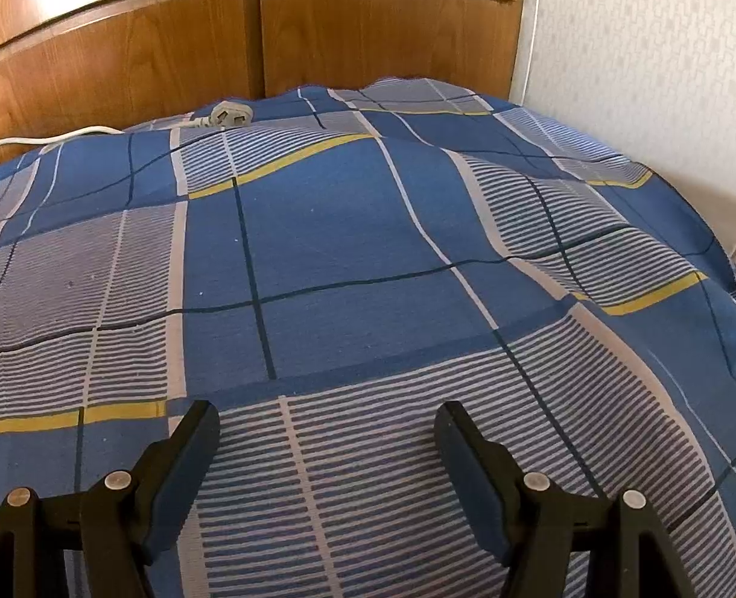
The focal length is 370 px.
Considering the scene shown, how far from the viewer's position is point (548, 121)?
1.234 feet

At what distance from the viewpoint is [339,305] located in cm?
16.0

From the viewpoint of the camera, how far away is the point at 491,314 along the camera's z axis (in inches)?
6.45

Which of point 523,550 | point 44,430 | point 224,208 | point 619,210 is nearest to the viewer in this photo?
point 523,550

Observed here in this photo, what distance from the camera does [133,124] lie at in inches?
13.72

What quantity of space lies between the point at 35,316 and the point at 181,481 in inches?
5.78

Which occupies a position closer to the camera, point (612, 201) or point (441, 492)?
point (441, 492)

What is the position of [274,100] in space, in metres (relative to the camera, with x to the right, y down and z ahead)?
(-0.103, -0.233, 0.379)

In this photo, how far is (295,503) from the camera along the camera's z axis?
98 millimetres

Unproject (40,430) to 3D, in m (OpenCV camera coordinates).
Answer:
(-0.127, 0.052, 0.096)

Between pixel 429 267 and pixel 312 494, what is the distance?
0.122 m

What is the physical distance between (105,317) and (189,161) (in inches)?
5.41

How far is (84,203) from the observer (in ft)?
0.693

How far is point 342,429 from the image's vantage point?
0.389 feet

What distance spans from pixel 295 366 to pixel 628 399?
0.435ft

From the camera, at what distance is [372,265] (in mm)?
182

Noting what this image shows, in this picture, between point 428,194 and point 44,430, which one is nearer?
point 44,430

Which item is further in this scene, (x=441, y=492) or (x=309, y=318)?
(x=309, y=318)

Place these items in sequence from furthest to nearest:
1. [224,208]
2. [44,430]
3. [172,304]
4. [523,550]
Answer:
[224,208], [172,304], [44,430], [523,550]

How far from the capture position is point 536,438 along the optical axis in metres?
0.120

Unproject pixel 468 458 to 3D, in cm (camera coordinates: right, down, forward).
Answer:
(2.7, 4.0, 8.7)

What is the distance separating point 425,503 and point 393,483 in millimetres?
12

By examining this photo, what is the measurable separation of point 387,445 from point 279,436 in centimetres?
3.6
